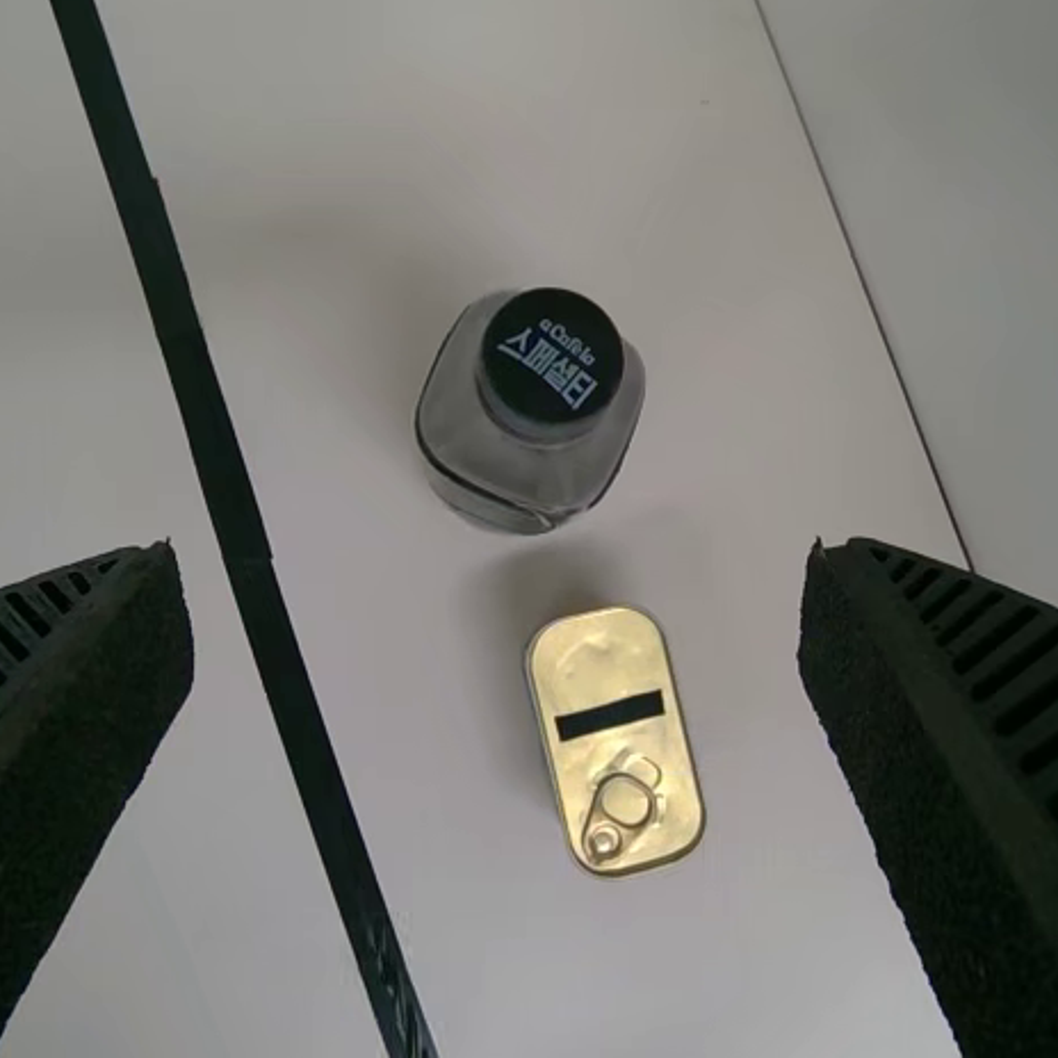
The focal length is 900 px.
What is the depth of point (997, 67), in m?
0.319
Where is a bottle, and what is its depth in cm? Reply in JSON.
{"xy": [530, 402], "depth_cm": 23.5}
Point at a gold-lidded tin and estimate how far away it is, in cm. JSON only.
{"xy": [628, 785], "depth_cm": 34.4}
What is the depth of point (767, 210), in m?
0.431
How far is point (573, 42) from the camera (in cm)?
42.8
